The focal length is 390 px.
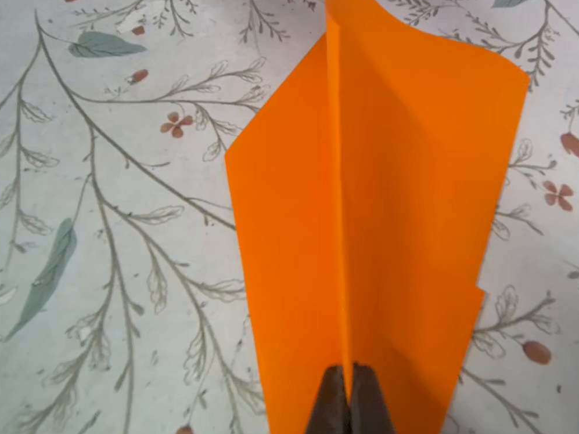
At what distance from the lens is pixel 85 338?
0.124 metres

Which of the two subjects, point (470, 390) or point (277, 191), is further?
point (277, 191)

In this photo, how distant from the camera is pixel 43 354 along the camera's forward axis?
4.86 inches

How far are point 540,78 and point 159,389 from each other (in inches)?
7.21

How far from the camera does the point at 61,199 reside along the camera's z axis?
0.147 metres

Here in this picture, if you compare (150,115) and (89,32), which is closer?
(150,115)

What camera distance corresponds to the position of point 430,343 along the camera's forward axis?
4.43 inches

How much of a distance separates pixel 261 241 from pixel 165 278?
3.0 cm

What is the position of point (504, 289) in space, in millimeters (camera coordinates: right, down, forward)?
(68, 21, 118)

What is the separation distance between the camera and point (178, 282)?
0.129m

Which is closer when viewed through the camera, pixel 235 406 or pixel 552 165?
pixel 235 406

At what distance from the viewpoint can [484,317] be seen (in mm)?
115

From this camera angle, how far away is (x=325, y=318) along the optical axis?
0.119m

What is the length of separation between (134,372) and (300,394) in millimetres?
45

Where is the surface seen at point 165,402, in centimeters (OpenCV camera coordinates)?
(-3.1, 4.4, 11.5)

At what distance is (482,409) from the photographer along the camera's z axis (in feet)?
0.343

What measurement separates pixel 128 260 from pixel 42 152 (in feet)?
0.188

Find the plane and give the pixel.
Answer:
(399, 189)
